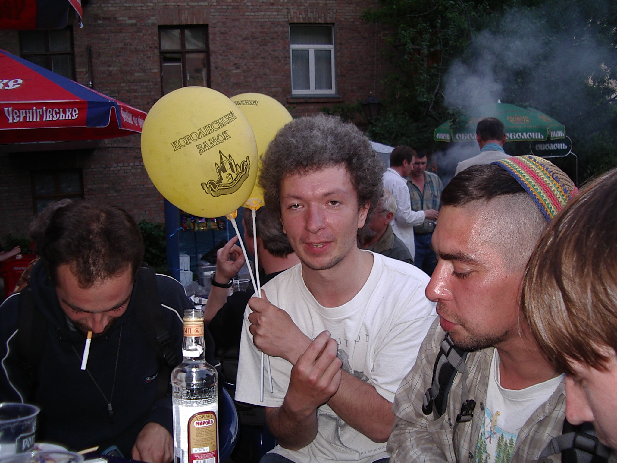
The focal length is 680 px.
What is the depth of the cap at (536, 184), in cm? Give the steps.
Opposite edges: (495, 161), (553, 218)
Physical size: about 10.5 cm
Apparent size = sqrt((553 - 495)^2 + (218 - 161)^2) = 81 px
Depth = focal length * physical size / apparent size = 680 * 10.5 / 81 = 88.1 cm
